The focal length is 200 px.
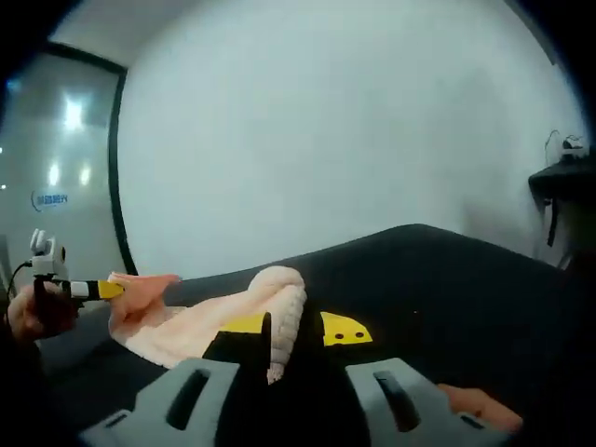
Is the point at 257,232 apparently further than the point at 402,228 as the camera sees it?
Yes

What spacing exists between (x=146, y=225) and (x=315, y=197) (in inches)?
31.11

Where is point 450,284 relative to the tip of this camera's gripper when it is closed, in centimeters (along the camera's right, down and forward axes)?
(16.1, 1.4, 3.5)

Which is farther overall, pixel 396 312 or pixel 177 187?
pixel 177 187

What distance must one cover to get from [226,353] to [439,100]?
2.511ft

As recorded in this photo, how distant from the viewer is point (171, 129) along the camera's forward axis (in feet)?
2.102

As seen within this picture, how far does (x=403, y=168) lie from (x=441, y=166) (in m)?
0.140

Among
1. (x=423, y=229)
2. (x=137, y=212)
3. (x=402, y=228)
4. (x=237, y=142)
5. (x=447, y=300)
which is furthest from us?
(x=137, y=212)

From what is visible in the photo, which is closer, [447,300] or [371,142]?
[447,300]

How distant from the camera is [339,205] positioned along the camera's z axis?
0.557 metres

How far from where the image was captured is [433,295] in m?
0.161

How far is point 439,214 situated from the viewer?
496mm

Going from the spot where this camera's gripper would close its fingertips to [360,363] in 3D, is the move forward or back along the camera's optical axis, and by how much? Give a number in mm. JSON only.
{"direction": "back", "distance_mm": 66}

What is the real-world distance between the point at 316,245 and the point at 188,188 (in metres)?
0.512

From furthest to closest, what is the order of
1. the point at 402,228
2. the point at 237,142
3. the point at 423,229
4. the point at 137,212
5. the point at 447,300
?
the point at 137,212 → the point at 237,142 → the point at 402,228 → the point at 423,229 → the point at 447,300

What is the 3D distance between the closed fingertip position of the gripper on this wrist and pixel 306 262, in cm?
35.0

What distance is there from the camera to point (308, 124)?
1.767 feet

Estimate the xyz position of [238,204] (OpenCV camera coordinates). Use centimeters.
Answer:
(-19.1, -6.1, 61.8)

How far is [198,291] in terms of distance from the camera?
1.510ft

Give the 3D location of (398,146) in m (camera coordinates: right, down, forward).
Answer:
(0.298, -0.226, 0.494)

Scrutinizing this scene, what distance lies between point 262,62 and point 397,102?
1.614 feet

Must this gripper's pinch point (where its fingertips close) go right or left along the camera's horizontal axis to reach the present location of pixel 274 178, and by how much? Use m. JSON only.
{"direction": "left", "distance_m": 0.082}

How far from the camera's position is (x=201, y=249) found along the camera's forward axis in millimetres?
674

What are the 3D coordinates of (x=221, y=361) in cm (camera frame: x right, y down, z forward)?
(-3.0, 5.5, 5.9)

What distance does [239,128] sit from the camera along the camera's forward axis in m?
0.583

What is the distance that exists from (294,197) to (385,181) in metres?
0.273

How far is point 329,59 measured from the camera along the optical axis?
48.3 cm
